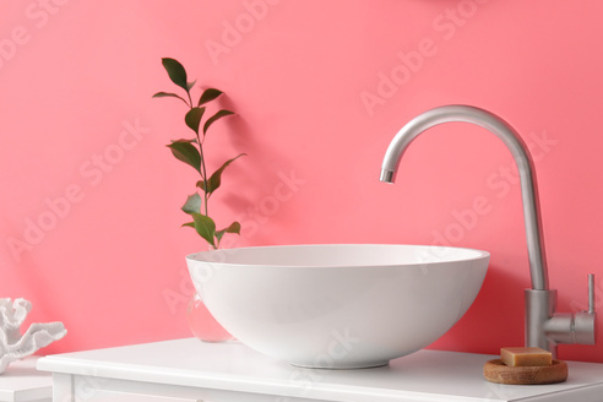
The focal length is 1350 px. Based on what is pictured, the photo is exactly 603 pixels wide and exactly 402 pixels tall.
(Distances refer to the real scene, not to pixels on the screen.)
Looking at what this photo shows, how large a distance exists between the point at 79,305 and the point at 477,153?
35.9 inches

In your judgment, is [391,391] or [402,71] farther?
[402,71]

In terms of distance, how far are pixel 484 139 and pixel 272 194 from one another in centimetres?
43

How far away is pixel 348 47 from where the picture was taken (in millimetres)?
2259

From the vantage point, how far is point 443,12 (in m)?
2.15

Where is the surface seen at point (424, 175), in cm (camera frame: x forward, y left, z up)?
(218, -20, 4)

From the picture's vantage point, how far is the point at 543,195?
206cm

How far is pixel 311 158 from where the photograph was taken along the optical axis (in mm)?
2304

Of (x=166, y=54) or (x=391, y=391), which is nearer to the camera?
(x=391, y=391)

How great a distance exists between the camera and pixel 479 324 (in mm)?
2124

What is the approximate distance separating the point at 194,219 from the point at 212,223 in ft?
0.11

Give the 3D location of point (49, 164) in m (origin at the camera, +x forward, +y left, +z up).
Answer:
(2.65, 0.49, 0.07)

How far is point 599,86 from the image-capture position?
1999 millimetres

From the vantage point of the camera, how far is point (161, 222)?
8.20ft

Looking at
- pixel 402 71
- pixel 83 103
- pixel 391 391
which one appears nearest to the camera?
pixel 391 391

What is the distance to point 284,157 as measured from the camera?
234cm

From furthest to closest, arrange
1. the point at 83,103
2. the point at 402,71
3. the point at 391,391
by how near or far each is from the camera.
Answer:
the point at 83,103 > the point at 402,71 > the point at 391,391

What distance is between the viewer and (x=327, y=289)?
1816 mm

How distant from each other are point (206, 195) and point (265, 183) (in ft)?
0.35

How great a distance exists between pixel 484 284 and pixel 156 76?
2.50 feet

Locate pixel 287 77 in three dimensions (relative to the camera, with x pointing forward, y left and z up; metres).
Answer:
(2.33, 0.02, 0.21)

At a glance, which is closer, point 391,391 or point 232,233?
point 391,391

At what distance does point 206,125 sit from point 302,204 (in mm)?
236
